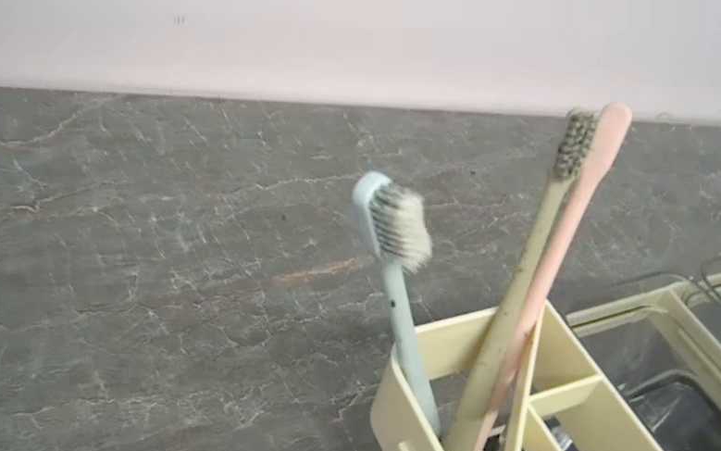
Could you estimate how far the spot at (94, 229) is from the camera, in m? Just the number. 0.379
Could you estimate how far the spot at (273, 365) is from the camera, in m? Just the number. 0.329
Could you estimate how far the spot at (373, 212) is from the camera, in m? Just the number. 0.148
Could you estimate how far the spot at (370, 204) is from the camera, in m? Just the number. 0.148
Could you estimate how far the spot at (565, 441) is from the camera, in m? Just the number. 0.226
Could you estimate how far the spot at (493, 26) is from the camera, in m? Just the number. 0.568
